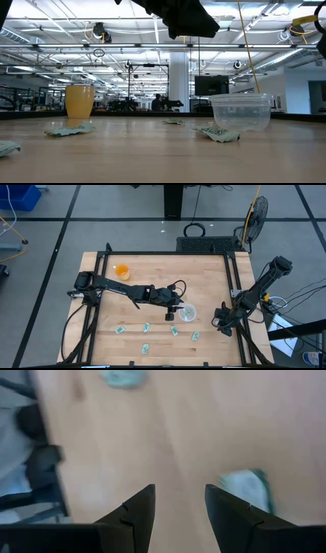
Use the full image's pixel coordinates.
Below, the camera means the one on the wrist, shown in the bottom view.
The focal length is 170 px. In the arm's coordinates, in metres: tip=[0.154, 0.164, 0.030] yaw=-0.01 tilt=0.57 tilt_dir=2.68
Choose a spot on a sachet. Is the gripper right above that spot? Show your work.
Sachet: pixel (248, 490)
Spot straight below the gripper: (205, 475)
Gap right in the picture ≈ 0.038 m
Gap up in the picture ≈ -0.009 m
Picture right, in the arm's axes = (cos(yaw), sin(yaw)) = (cos(-0.01), sin(-0.01)) = (1.000, -0.010)
Picture up, in the arm's axes = (-sin(yaw), cos(yaw)) = (0.010, 1.000)
Move = gap right * picture right + gap up * picture up = 0.038 * (1.000, -0.010) + (-0.009) * (0.010, 1.000) = (0.038, -0.009) m
Goal = tip + move = (0.154, 0.164) + (0.038, -0.009) = (0.192, 0.155) m
Length of the move = sqrt(0.038^2 + (-0.009)^2) = 0.039 m
Lined up (within 0.02 m)? 0.039 >= 0.02, so no
